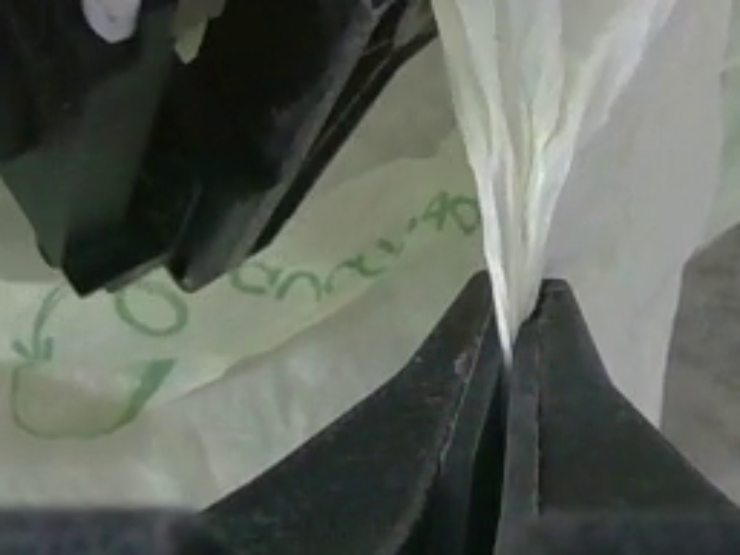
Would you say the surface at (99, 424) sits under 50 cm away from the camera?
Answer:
yep
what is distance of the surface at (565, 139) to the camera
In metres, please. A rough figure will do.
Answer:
0.13 m
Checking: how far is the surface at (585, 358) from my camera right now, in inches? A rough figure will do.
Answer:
4 in
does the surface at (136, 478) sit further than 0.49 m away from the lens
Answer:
nope
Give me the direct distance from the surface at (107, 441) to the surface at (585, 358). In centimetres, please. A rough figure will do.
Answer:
19 cm
